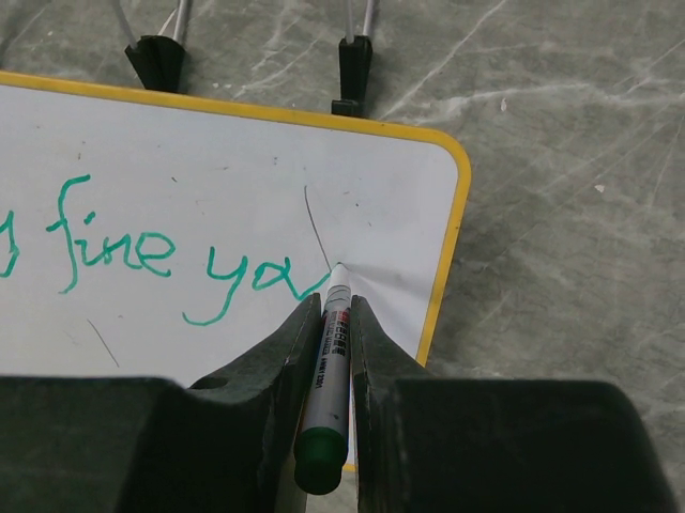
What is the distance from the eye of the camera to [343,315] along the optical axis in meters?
0.14

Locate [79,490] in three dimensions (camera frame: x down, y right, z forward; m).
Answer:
(0.018, -0.020, 0.031)

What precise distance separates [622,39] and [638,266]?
0.14 meters

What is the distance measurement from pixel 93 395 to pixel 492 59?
29.3 cm

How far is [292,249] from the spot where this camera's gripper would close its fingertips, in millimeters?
63

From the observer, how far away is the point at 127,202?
0.20m

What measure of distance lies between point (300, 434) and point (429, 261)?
131mm

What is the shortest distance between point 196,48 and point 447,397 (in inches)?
14.07

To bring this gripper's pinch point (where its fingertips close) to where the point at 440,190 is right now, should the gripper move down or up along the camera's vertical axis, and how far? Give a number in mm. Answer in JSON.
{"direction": "up", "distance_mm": 47}

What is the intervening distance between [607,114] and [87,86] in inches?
10.98

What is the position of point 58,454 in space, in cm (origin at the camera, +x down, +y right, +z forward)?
(1.5, -2.2, 3.1)

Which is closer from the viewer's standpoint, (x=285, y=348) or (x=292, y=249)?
(x=285, y=348)

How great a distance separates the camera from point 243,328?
0.726 feet

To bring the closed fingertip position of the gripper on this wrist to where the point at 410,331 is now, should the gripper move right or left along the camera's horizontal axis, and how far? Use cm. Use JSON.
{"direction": "right", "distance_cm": 3.6}

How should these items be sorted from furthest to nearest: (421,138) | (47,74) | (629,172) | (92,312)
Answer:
(47,74) → (629,172) → (92,312) → (421,138)

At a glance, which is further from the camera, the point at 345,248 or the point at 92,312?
the point at 92,312

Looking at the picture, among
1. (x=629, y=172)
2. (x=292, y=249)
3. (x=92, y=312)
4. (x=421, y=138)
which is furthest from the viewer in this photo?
(x=629, y=172)

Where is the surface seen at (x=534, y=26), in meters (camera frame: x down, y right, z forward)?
(-0.144, 0.116, 0.263)

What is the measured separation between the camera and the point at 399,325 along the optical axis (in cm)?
21.8

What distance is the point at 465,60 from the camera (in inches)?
10.72

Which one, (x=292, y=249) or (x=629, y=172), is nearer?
(x=292, y=249)

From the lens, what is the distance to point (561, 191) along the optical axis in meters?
0.25

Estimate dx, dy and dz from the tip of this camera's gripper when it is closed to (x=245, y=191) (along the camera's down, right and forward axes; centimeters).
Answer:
(-4.8, -4.4, 4.7)

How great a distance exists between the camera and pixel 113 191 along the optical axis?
7.88 inches

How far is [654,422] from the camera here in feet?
0.77

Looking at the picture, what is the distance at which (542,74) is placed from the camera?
260 mm
